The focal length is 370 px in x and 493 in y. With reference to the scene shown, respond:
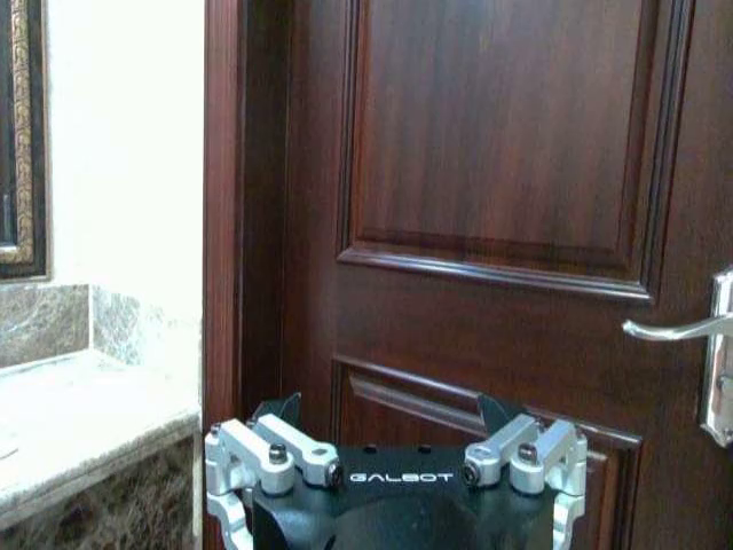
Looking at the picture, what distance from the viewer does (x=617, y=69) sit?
0.44 m

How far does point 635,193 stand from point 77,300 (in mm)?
989

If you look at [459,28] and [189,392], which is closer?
[459,28]

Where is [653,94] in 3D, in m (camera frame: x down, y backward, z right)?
(-0.156, -0.421, 0.325)

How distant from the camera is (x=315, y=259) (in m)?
0.65

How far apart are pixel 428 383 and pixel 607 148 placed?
0.33 meters

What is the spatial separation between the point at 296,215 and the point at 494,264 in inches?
13.63

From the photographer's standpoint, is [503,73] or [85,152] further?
[85,152]

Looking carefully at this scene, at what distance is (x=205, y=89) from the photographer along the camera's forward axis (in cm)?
59.3

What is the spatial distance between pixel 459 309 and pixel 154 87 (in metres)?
0.64

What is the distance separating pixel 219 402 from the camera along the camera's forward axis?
62.5 cm

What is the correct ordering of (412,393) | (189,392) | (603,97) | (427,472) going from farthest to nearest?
(189,392) → (412,393) → (603,97) → (427,472)

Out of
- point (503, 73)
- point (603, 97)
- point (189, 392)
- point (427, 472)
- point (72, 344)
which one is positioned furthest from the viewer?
point (72, 344)

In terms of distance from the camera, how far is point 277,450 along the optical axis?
0.12 m

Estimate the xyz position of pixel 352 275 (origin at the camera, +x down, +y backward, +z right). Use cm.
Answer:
(-0.4, -62.2, -2.5)

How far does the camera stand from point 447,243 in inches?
21.41

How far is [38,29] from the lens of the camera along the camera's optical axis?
0.70 metres

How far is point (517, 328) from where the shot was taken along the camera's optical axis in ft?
1.65

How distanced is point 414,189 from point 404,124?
7.6cm

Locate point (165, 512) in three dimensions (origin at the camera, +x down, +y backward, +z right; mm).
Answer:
(302, -637, -345)

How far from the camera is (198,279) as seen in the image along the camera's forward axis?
64.9cm

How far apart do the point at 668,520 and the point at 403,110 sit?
0.52 metres

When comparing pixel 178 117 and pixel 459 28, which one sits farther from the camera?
pixel 178 117
